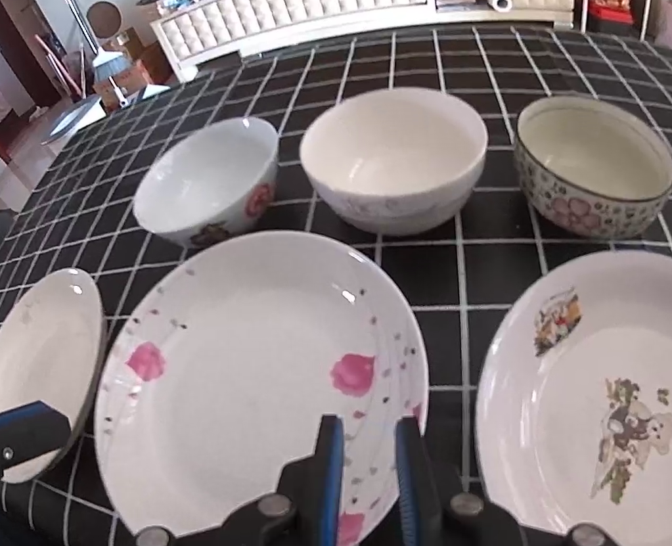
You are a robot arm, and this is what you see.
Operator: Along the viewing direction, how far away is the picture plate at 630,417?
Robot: about 0.15 m
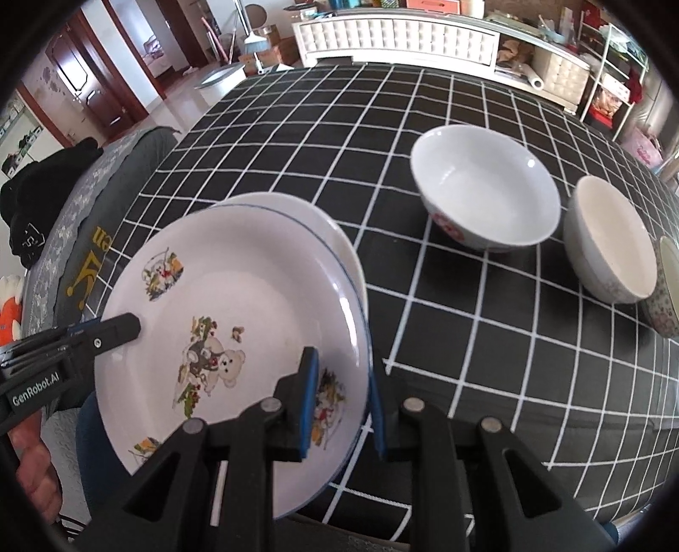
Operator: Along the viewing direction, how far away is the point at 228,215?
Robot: about 0.13 m
